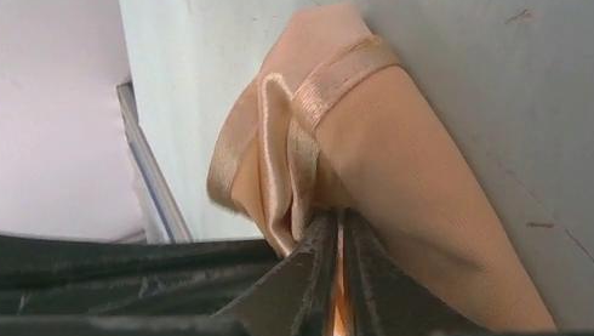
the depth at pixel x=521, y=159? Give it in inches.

Estimated at 3.7 inches.

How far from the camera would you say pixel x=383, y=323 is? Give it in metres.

About 0.072 metres from the camera.

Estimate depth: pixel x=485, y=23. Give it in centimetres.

9.2 centimetres, roughly.

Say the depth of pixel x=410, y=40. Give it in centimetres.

11.4 centimetres, roughly.

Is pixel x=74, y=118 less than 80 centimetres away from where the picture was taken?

Yes.

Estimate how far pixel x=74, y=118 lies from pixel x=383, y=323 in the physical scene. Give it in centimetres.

Estimated: 59.9 centimetres.

